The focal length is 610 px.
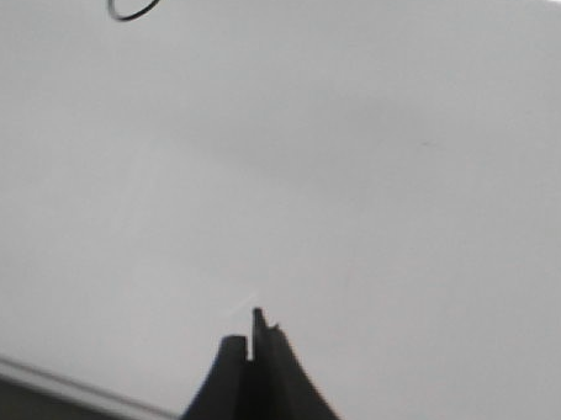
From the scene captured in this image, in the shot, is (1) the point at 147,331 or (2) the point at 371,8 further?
(1) the point at 147,331

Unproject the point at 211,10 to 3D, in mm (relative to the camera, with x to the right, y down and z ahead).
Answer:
(-40, -115, 351)

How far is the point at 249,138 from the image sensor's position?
1.230 feet

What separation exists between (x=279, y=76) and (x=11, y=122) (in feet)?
0.601

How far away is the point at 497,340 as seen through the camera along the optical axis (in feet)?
1.298

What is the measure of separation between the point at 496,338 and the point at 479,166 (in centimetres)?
11.4

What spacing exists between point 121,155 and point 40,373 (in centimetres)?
20.0

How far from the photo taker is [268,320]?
41.7 cm

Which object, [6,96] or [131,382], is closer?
[6,96]

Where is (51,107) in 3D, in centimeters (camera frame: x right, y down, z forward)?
(-14.9, -6.7, 38.9)

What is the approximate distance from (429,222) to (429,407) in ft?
0.442

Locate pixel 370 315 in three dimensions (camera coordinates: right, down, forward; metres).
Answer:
(0.059, 0.070, 0.404)

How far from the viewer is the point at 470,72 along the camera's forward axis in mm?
341

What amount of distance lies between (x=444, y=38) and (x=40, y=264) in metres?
0.309

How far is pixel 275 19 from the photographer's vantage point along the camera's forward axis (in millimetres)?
348

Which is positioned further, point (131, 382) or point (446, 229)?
point (131, 382)

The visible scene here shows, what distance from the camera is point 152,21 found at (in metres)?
0.359

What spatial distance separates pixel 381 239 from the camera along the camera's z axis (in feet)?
1.262

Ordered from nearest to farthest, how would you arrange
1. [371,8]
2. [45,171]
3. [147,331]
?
[371,8] < [45,171] < [147,331]

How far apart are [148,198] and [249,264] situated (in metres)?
0.080

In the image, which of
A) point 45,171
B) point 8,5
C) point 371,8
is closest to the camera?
point 371,8

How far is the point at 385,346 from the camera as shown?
1.347ft

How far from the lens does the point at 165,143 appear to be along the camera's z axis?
0.385 m
